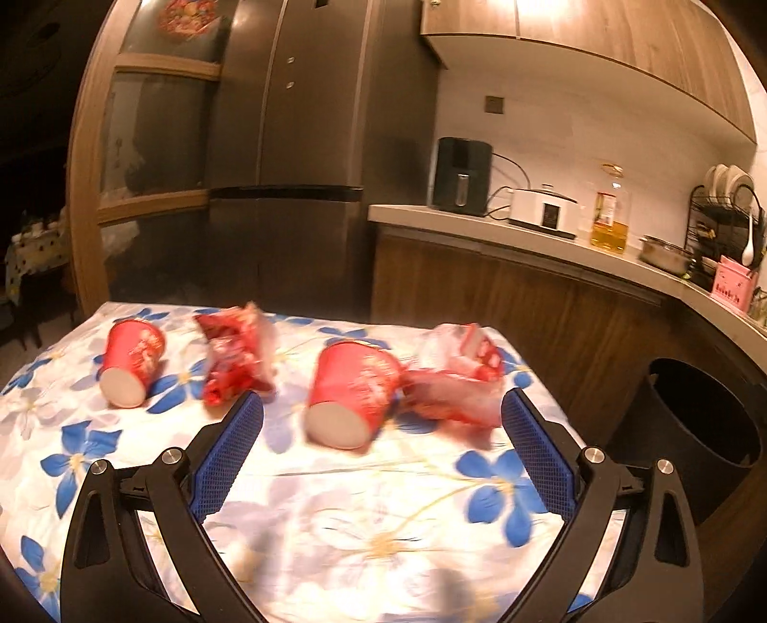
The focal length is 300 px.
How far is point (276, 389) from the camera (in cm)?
27.4
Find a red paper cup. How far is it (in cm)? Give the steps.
Location: (355, 386)
Opposite edges: (312, 386), (389, 405)
Span in the image = √((389 - 312)² + (405 - 386)²) = 79 px
Actual span ≈ 6.1 cm
Distance = focal length · actual span / span in the image = 300 · 6.1 / 79 = 23.2 cm
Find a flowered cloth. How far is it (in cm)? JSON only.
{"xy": [432, 524], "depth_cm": 15.9}
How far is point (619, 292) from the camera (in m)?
0.618
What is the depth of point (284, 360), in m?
0.322
